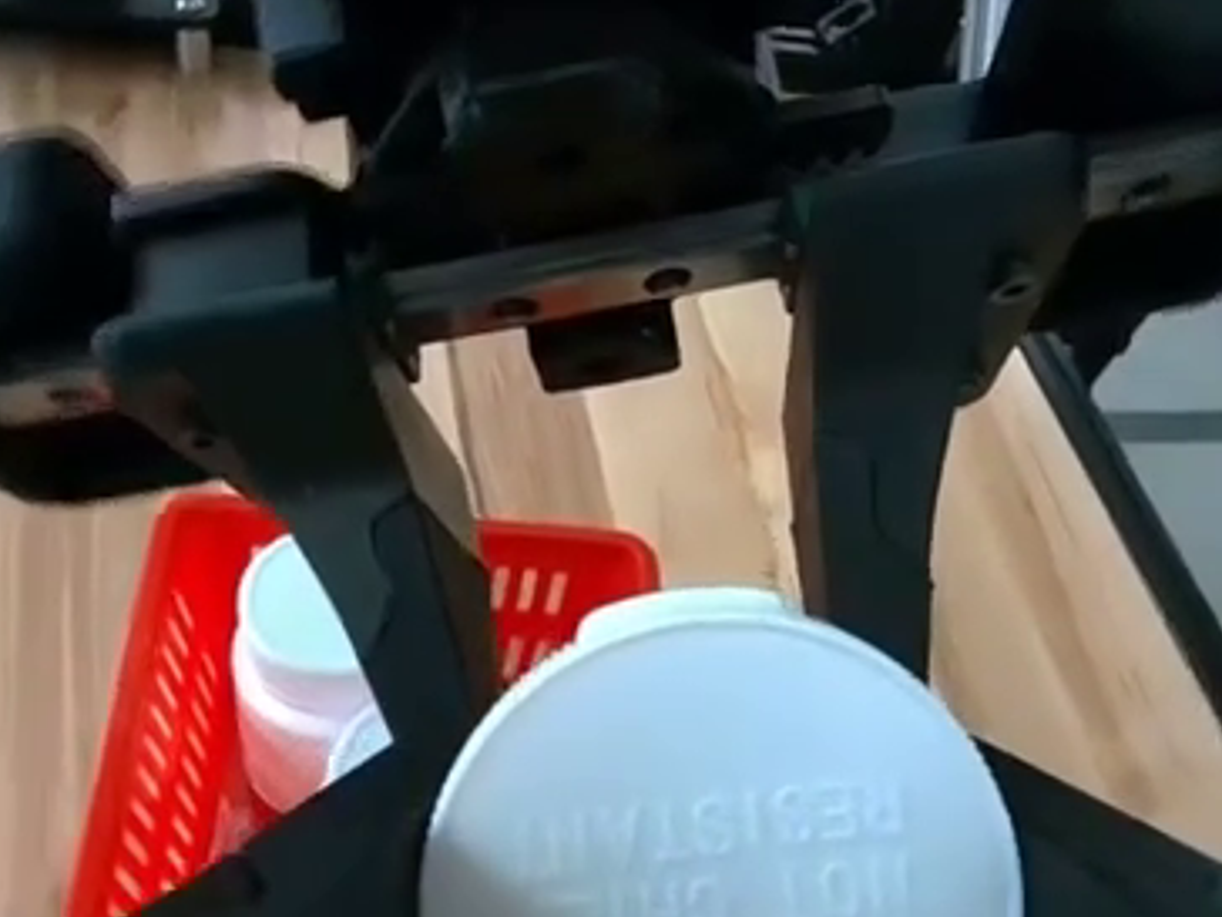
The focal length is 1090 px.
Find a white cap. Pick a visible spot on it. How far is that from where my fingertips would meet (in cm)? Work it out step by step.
Where the fingertips would meet: pixel (705, 781), depth ≈ 11.0 cm
White cap: pixel (720, 868), depth ≈ 7.9 cm
Ahead = object depth - fingertip depth = 7.9 - 11.0 = -3.1 cm
Right of the fingertips ≈ -0.2 cm
Down from the fingertips ≈ 0.1 cm
Distance = √(ahead² + right² + down²) = √((-3.1)² + (-0.2)² + 0.1²) = 3.1 cm
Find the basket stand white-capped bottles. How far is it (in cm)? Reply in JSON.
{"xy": [297, 649], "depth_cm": 21.0}
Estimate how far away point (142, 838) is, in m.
0.211
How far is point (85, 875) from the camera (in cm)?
19.3
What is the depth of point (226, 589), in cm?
24.5
